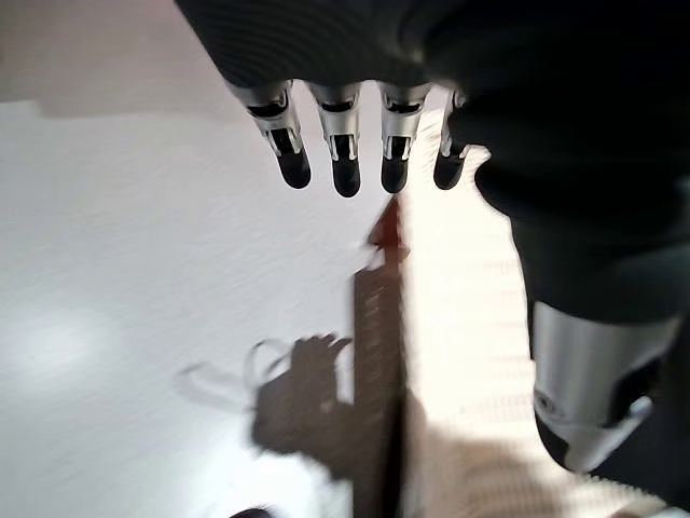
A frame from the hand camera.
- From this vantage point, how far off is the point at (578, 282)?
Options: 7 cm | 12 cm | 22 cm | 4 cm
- 7 cm
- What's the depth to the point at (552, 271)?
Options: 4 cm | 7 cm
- 7 cm
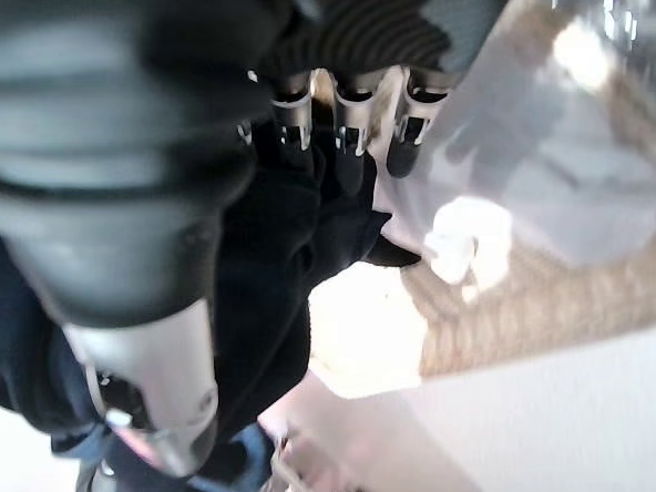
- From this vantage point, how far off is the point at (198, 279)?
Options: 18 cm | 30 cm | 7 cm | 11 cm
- 7 cm
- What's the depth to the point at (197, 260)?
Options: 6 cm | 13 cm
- 6 cm
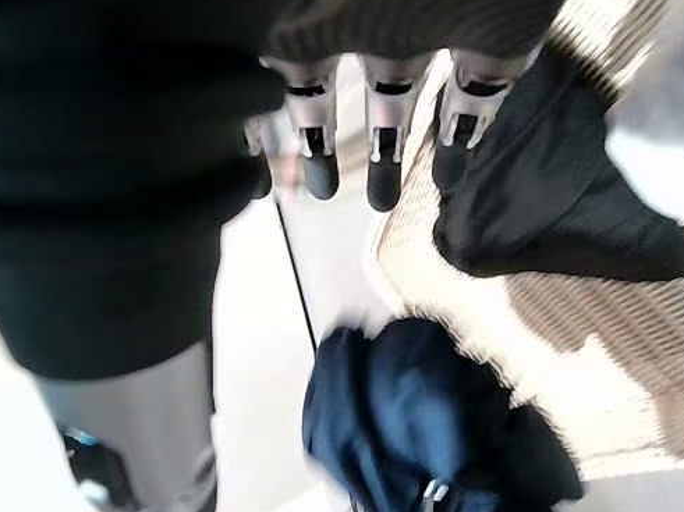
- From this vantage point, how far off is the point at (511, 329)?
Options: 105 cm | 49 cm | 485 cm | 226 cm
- 49 cm
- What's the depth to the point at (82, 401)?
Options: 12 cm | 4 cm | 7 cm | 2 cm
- 7 cm
